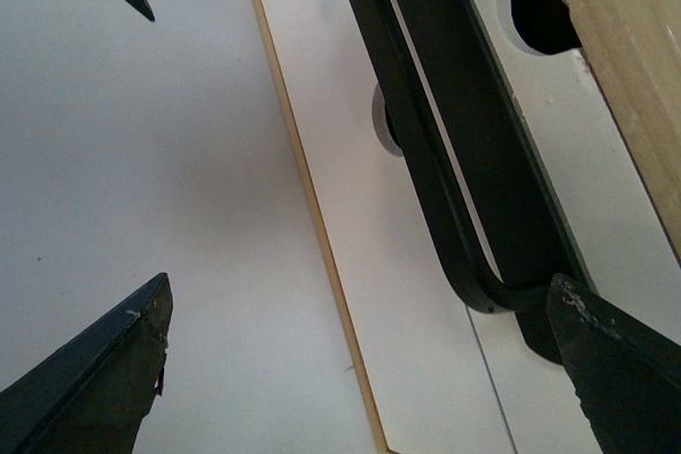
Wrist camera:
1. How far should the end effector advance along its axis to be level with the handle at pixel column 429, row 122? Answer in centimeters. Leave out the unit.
5.8
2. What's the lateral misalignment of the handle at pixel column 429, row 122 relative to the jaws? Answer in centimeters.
2.8 right
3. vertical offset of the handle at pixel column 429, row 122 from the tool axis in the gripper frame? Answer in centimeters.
1.5 up
